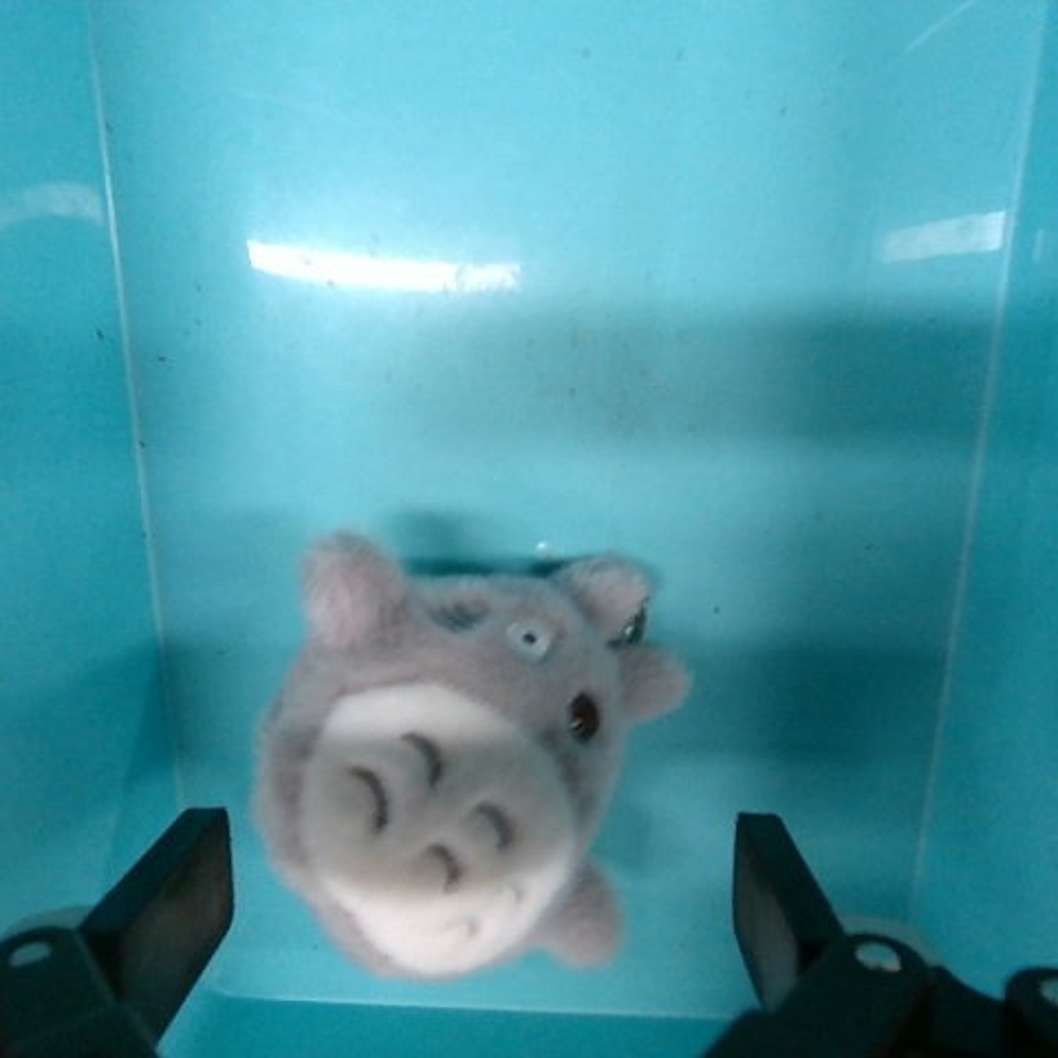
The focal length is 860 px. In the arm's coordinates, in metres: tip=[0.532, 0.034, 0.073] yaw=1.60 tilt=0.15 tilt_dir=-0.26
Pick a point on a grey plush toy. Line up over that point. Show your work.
Grey plush toy: at (452, 761)
Going straight down, the gripper lands at: (483, 853)
Error right in the picture: about -0.006 m
Error up in the picture: about 0.017 m
Picture right, in the arm's axes = (cos(yaw), sin(yaw)) = (cos(1.60), sin(1.60)) = (-0.029, 1.000)
Picture up, in the arm's axes = (-sin(yaw), cos(yaw)) = (-1.000, -0.029)
Move = error right * picture right + error up * picture up = -0.006 * (-0.029, 1.000) + 0.017 * (-1.000, -0.029) = (-0.017, -0.006) m
New position = tip + move = (0.532, 0.034) + (-0.017, -0.006) = (0.515, 0.028) m
Distance to move = sqrt((-0.017)^2 + (-0.006)^2) = 0.018 m
Lined up before the move (within 0.02 m)? 0.018 < 0.02, so yes
